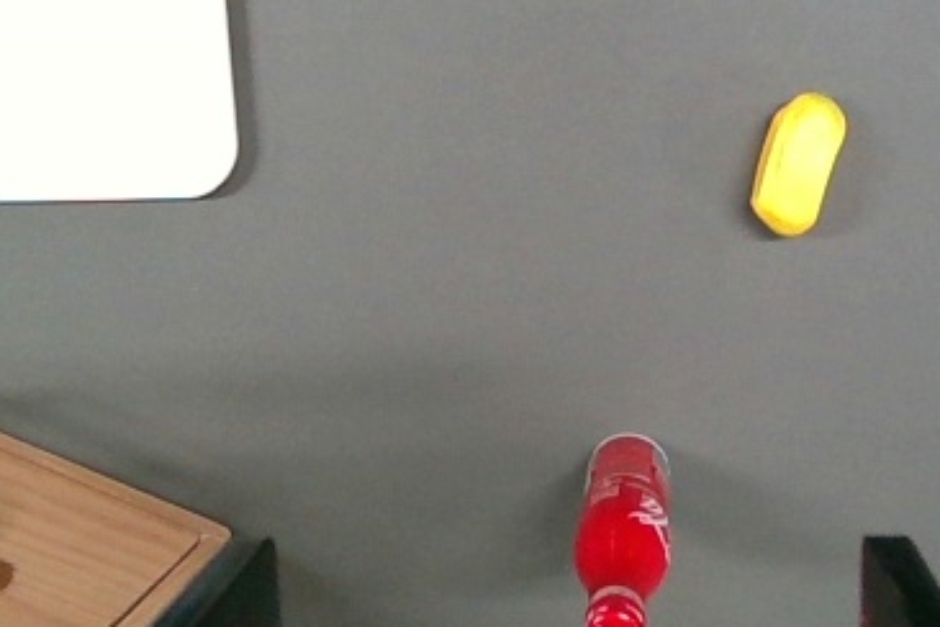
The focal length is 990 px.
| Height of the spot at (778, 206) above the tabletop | 1.6 in. |
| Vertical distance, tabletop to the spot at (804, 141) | 1.7 in. |
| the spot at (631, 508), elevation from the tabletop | 3.8 in. |
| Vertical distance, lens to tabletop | 24.1 in. |
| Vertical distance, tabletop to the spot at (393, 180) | 0.0 in. |
